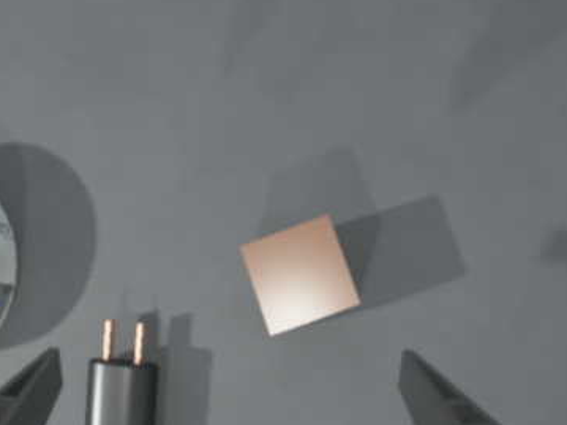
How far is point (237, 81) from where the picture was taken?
0.244 meters

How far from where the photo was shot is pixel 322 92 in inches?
9.44

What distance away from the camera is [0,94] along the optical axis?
25.5 cm

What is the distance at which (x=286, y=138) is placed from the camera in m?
0.238

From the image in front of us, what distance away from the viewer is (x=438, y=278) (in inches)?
8.84

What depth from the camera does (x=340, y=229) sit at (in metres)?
0.231

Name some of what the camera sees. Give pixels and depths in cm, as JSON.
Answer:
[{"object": "charger", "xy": [120, 413], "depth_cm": 20.7}, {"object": "block", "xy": [299, 275], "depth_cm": 19.9}]

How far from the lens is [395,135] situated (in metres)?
0.234
